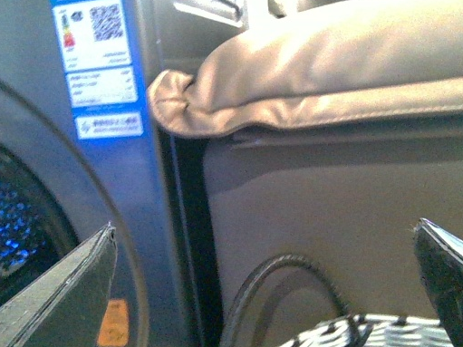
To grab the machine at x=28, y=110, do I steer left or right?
Left.
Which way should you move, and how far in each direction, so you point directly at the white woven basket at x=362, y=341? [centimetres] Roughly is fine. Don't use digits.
Right: eleven centimetres; down: twenty-four centimetres.
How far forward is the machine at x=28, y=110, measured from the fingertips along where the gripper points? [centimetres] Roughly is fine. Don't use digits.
Twenty-three centimetres.
